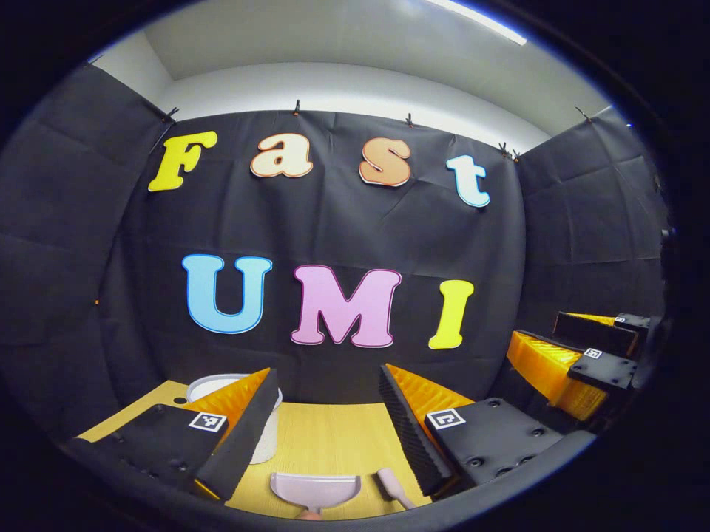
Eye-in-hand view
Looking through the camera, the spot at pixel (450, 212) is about 58.1 cm away.
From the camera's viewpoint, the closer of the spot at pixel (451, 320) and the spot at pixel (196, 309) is the spot at pixel (196, 309).
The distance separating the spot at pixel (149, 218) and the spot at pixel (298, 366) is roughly 64.3 cm.
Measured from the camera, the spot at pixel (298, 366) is 53.0 cm away.
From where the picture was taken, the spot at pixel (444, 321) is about 58.0 cm away.
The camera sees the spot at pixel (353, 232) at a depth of 54.7 cm.
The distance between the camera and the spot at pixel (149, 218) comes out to 47.4 cm.
